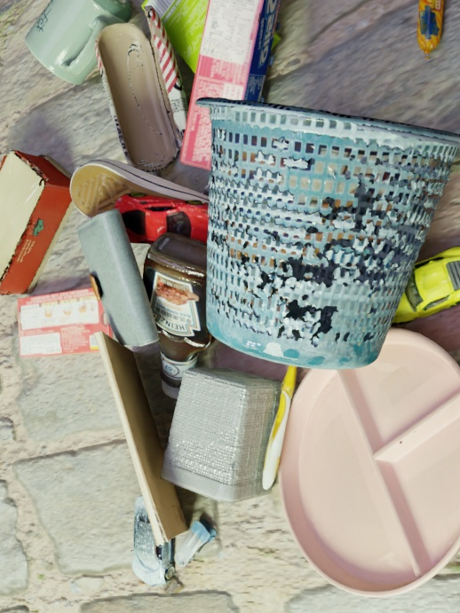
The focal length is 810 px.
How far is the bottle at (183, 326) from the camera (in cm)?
81.1
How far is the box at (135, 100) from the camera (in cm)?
86.4
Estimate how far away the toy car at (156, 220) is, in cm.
78.2
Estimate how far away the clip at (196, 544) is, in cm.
87.7
